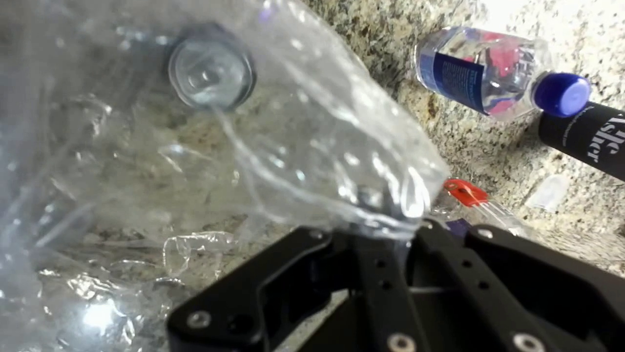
Say whether the point at (502, 333) is located less than 6 centimetres from the camera that shot this. (Y/N) N.
Range to the point at (500, 131), in cm? Write numbers in words. Forty-seven centimetres.
How far away does the point at (392, 16) sit from the point where this was shot, in cm? Write numbers in words. Thirty-seven centimetres.
